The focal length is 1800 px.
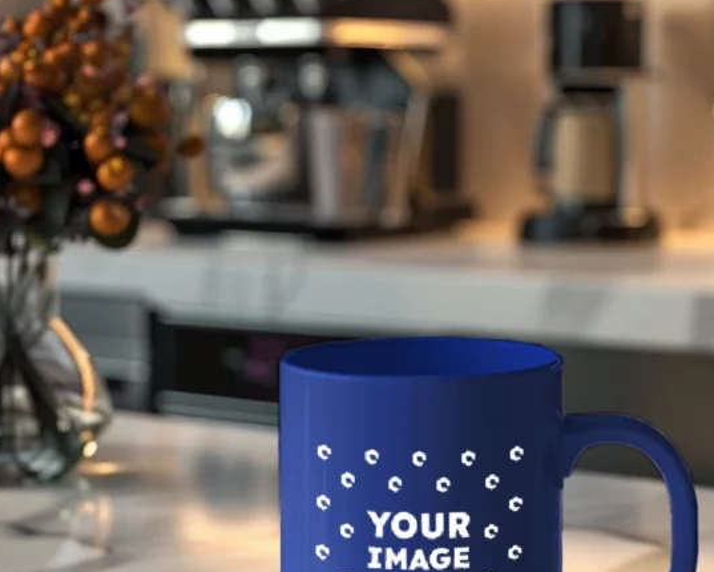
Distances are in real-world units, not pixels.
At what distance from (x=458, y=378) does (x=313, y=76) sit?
7.08ft

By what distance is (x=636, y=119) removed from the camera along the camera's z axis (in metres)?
2.63

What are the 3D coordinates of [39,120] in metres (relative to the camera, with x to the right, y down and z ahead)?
(-0.18, -0.10, 1.06)

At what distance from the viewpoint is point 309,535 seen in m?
0.65

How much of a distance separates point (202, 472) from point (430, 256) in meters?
1.27

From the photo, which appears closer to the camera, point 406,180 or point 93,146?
point 93,146

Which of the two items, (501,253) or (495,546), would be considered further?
(501,253)

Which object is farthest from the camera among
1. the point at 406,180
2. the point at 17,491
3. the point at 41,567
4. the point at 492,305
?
the point at 406,180

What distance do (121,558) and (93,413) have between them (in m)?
0.21

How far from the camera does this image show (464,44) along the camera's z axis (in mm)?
2895

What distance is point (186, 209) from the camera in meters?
2.74

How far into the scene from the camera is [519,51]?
2858 millimetres

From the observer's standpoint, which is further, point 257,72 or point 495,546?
point 257,72

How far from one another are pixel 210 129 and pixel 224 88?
14.4 inches

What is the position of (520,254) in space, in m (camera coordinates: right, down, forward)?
(0.22, -0.04, 2.43)

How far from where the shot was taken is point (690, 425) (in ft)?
6.68

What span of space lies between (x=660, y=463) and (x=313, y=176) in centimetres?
202

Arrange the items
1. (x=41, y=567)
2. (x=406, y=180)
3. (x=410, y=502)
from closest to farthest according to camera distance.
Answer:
(x=410, y=502) < (x=41, y=567) < (x=406, y=180)

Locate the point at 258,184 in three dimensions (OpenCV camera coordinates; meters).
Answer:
(-0.15, -0.15, 2.69)

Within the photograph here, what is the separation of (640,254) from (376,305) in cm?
40

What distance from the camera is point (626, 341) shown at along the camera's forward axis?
207 centimetres

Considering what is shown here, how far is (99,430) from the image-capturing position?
114 cm

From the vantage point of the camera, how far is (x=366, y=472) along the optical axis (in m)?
0.64
